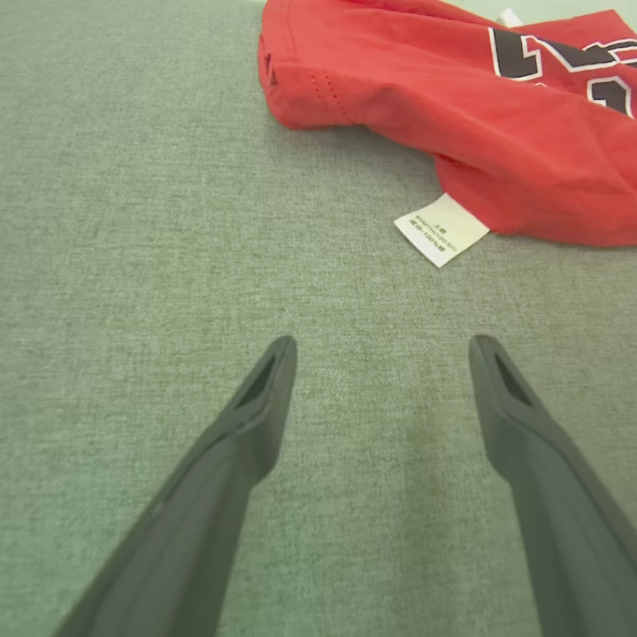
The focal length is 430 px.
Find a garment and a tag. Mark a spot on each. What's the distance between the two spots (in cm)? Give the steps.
Garment: pixel (592, 116), depth ≈ 19.3 cm
Tag: pixel (442, 228), depth ≈ 17.5 cm
Gap in the image plane ≈ 9.2 cm
Depth gap = 19.3 − 17.5 = 1.8 cm
Distance = √(gap in the image plane² + depth gap²) = √(9.2² + 1.8²) = 9.4 cm
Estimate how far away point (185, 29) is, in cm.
25.0
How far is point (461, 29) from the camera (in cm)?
26.5
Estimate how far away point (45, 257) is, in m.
0.138
